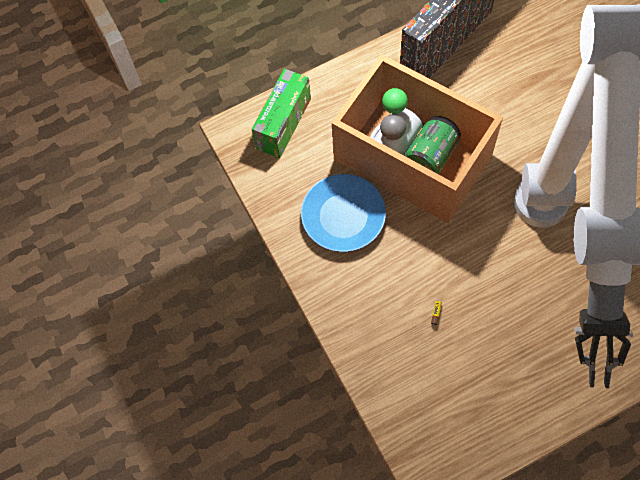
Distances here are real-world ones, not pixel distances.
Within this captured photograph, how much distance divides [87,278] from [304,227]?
4.052 feet

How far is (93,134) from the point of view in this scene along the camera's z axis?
3.200m

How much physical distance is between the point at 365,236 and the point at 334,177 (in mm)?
155

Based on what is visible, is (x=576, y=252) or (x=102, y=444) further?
(x=102, y=444)

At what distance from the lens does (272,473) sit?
2.737 meters

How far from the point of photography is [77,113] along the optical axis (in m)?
3.235

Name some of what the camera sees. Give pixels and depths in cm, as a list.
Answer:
- plate (343, 212): 204.1 cm
- ball (393, 127): 196.3 cm

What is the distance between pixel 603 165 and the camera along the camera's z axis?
1.411 m

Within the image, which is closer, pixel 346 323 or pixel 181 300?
pixel 346 323

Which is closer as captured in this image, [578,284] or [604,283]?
[604,283]

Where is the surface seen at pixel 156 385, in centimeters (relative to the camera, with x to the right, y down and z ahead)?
(-50.7, 45.2, 285.3)

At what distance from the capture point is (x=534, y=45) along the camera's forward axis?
7.182ft

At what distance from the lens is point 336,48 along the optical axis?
3.292m

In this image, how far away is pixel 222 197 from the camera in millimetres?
3088

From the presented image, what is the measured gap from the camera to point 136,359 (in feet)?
9.473

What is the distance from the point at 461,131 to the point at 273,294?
3.592 ft

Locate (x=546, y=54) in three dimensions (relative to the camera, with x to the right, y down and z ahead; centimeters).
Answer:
(53.7, -43.9, 217.8)

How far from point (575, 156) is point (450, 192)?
0.883ft
